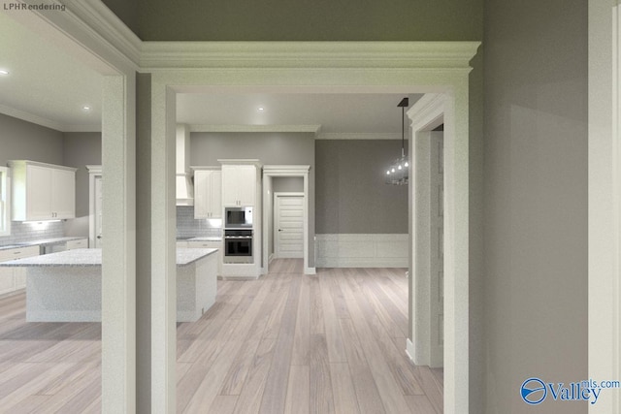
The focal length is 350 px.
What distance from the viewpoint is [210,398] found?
104 inches

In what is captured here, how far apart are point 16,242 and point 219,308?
421 cm

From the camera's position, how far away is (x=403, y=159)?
5594 millimetres

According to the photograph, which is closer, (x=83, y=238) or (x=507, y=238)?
(x=507, y=238)

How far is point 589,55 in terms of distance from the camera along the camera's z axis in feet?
3.79

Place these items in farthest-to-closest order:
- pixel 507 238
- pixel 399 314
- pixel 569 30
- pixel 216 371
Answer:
pixel 399 314 → pixel 216 371 → pixel 507 238 → pixel 569 30

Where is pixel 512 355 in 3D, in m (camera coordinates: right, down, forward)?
(0.94, 0.69, 1.62)

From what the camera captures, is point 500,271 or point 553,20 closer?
point 553,20

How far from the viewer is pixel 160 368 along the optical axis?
1919 millimetres

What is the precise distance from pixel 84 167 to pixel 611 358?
28.7ft

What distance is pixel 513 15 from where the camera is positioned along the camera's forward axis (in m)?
1.61

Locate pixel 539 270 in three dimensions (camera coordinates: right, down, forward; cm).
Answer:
(94, 26, 143)

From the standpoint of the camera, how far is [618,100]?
1.06 metres

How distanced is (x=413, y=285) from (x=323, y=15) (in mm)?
2381

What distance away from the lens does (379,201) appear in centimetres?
823

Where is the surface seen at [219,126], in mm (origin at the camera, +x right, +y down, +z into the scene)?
(-1921, -1705, 7387)

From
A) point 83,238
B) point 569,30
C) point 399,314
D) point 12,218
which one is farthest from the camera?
point 83,238

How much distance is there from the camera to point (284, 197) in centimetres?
1088

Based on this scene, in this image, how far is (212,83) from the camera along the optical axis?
193 cm

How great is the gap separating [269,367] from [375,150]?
604 centimetres

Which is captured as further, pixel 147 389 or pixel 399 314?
pixel 399 314

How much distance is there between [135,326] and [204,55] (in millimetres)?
1532

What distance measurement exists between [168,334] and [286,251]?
8.80m
